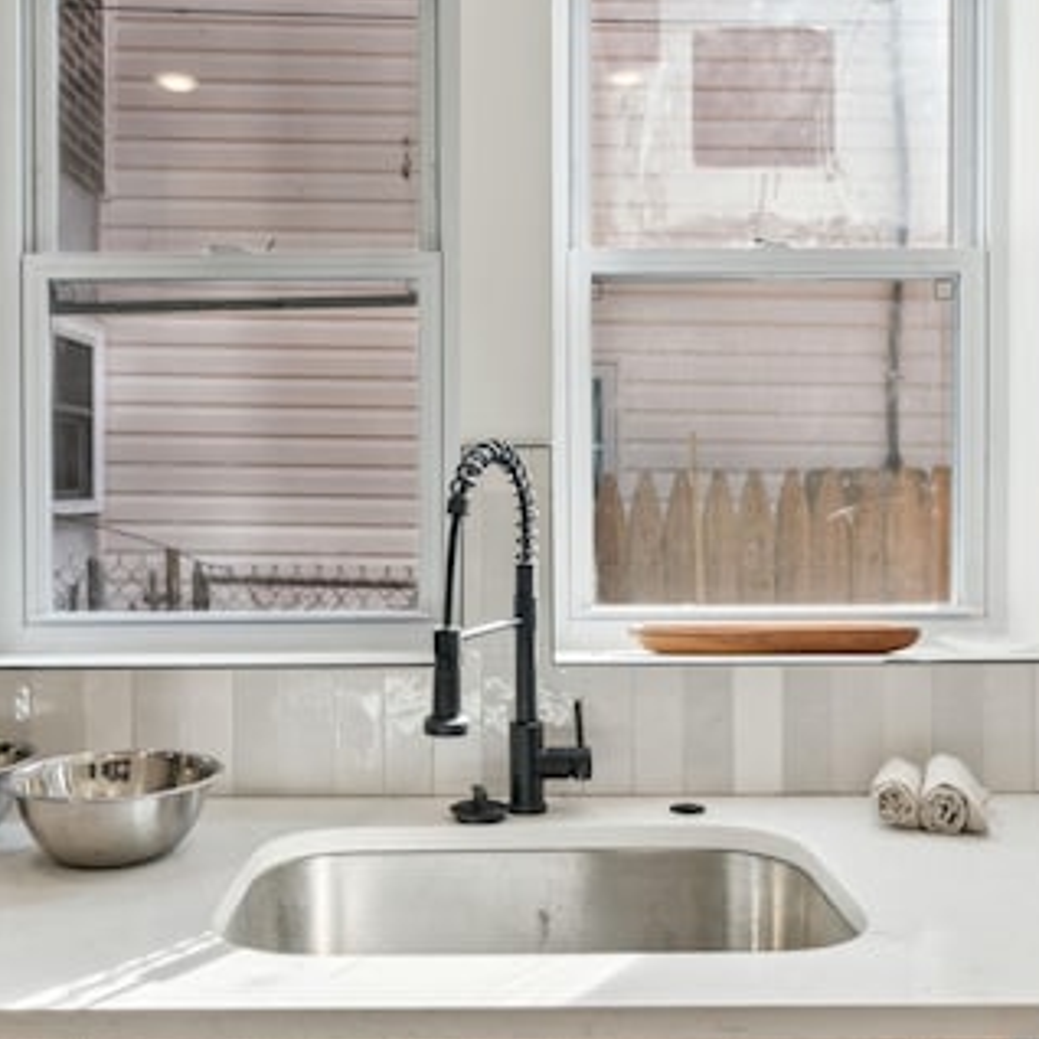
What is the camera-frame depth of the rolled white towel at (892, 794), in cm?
160.7
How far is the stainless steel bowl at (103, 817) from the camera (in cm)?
143.4
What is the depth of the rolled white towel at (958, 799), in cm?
157.8
